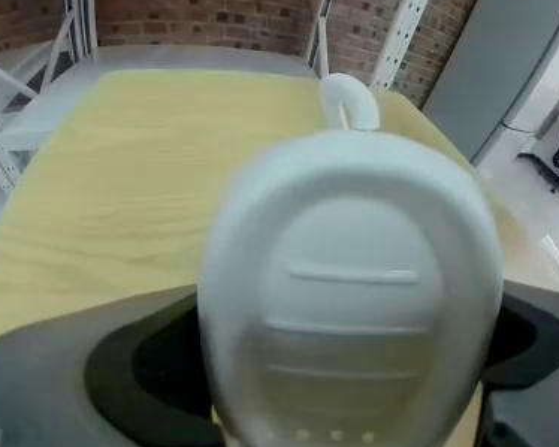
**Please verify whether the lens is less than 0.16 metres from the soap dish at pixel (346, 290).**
Yes

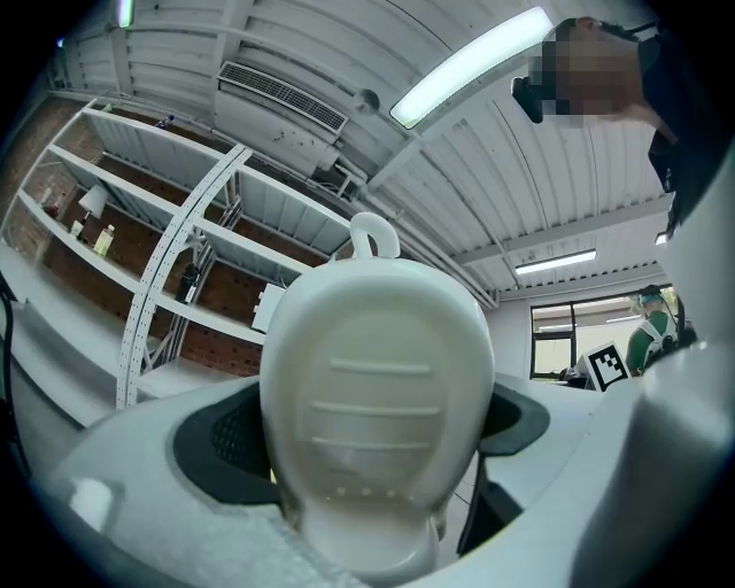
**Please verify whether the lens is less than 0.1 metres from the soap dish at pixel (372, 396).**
Yes

